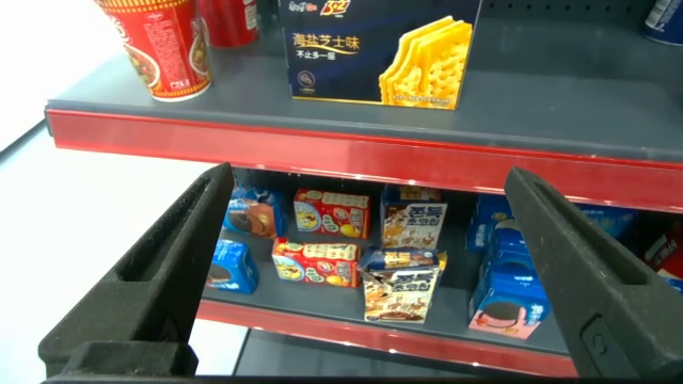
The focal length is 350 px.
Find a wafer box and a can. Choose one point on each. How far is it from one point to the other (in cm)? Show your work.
Wafer box: pixel (378, 51), depth ≈ 31.2 cm
Can: pixel (157, 25), depth ≈ 32.8 cm
Gap across the image ≈ 21.2 cm
Depth gap = 32.8 - 31.2 = 1.6 cm
Total distance = √(gap across the image² + depth gap²) = √(21.2² + 1.6²) = 21.3 cm
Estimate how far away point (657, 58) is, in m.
0.394
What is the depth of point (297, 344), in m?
0.985
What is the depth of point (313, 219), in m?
0.744
